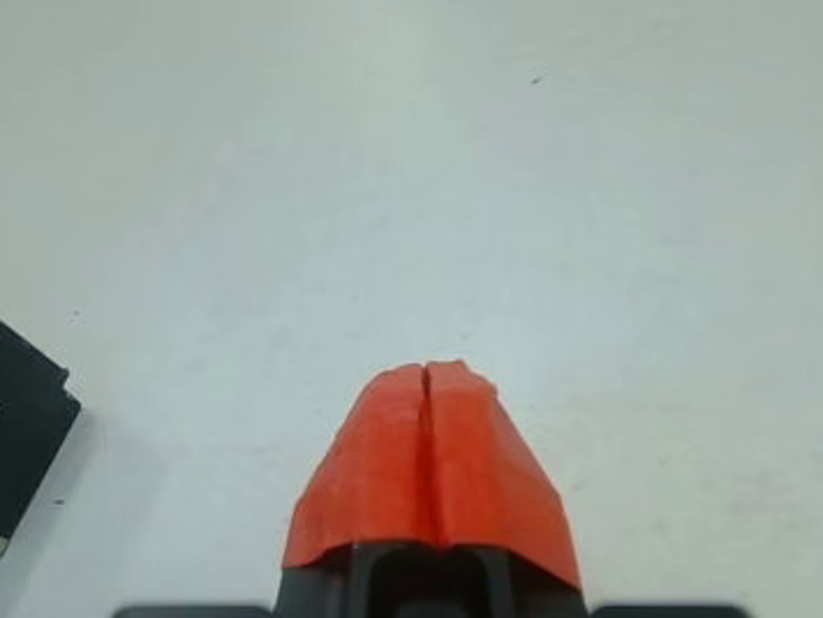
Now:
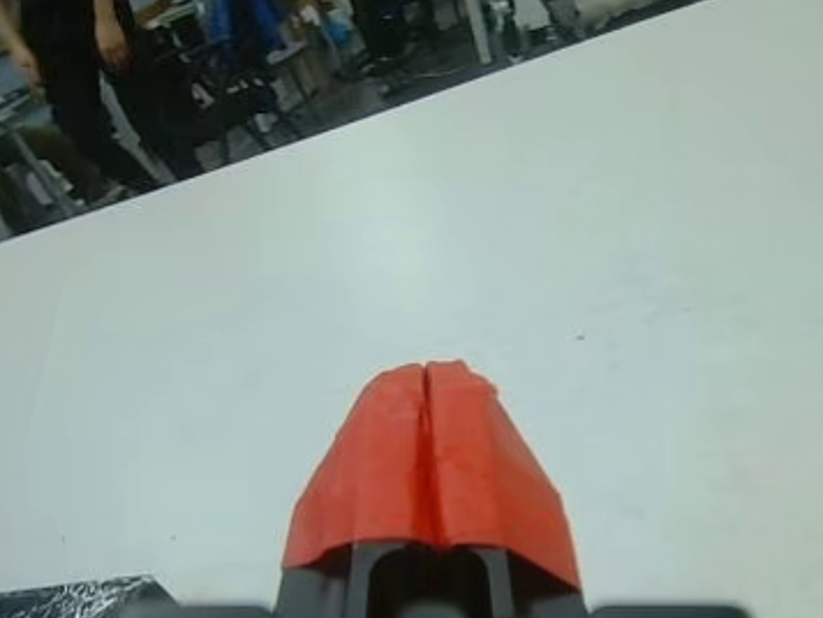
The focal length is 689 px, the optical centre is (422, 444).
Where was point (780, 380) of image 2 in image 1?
[752, 125]
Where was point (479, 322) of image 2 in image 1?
[427, 75]
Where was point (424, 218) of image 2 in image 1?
out of view
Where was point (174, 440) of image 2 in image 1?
[88, 215]
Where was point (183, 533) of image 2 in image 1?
[90, 309]
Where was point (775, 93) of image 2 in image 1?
out of view
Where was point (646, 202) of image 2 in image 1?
out of view
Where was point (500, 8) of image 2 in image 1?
out of view
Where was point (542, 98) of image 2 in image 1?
out of view
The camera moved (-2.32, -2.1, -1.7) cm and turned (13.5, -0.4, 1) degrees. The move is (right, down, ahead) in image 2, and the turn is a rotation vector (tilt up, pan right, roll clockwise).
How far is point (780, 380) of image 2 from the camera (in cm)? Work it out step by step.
In image 1: (752, 125)
Lens distortion: small
Without the rotation = (752, 125) rotated by (-13.5, 0.4, -1) degrees = (729, 300)
Parallax in y = 300 - 380 = -80 px
Pixels from centre = 300 - 444 = -144 px
Depth = (focal length · move down - pixels from centre · move ahead) / parallax = (689 · (-2.1) - (-144) · (-1.7)) / (-80) = (-1446.9 - 244.8) / (-80) = -1691.7 / (-80) = 21.1 cm
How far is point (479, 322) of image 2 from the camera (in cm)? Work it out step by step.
In image 1: (427, 75)
Lens distortion: small
Without the rotation = (427, 75) rotated by (-13.5, 0.4, -1) degrees = (427, 264)
Parallax in y = 264 - 322 = -58 px
Pixels from centre = 264 - 444 = -180 px
Depth = (focal length · move down - pixels from centre · move ahead) / parallax = (689 · (-2.1) - (-180) · (-1.7)) / (-58) = (-1446.9 - 306) / (-58) = -1752.9 / (-58) = 30.2 cm
